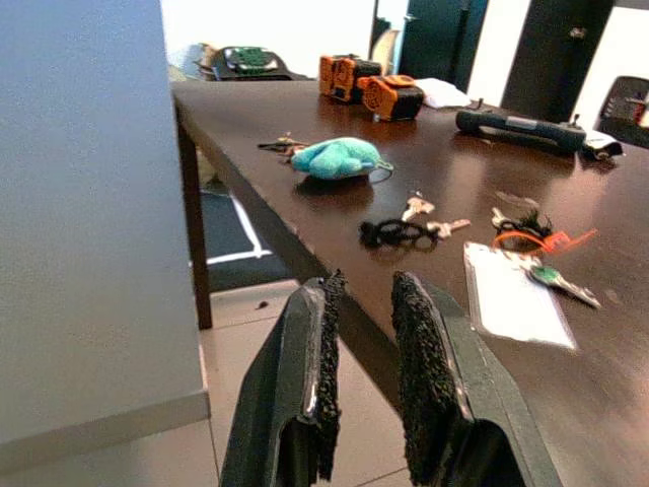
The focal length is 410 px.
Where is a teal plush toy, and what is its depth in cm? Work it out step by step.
Position in the image: (341, 157)
Endpoints: (293, 165), (378, 152)
Span in the image = √((378 − 293)² + (165 − 152)²) = 86 px
Actual span ≈ 10.0 cm
Depth = focal length × actual span / span in the image = 410 × 10.0 / 86 = 47.7 cm
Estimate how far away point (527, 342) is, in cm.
24.1
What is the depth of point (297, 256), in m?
0.37
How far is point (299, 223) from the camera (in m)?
0.38
